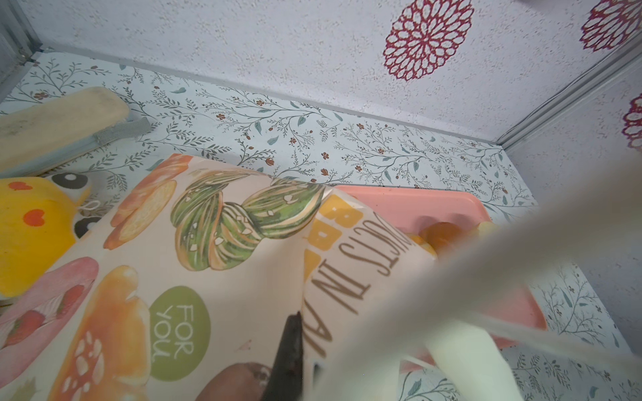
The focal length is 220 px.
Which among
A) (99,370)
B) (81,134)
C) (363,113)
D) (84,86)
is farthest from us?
(363,113)

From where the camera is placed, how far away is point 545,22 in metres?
0.460

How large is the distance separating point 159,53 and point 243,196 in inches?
18.90

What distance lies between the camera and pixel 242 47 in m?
0.458

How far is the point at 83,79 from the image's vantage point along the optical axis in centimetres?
38.3

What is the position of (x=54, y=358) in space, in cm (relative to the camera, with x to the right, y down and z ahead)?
(-12.1, 7.4, 11.0)

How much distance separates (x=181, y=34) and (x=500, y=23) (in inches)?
25.05

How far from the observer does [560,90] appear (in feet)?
1.950

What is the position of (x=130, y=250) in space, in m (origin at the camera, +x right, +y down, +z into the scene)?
(-0.103, 0.029, 0.135)

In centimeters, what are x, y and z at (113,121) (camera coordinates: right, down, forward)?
(-26.8, -10.3, 32.1)

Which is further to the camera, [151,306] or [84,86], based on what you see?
[84,86]

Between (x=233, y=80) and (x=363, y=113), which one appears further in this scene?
(x=363, y=113)

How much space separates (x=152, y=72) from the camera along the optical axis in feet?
1.427

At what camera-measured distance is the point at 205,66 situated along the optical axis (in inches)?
18.81

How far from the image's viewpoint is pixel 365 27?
0.445 meters

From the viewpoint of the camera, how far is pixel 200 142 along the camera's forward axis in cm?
38.8

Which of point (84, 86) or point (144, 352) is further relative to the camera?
point (84, 86)

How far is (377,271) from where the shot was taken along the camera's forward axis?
0.088m

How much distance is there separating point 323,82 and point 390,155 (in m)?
0.223

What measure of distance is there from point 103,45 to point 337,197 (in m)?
0.571

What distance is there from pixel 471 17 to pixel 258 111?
0.458 metres

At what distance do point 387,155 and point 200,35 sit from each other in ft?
1.461

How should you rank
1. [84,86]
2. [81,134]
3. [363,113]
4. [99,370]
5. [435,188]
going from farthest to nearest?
1. [363,113]
2. [435,188]
3. [84,86]
4. [81,134]
5. [99,370]
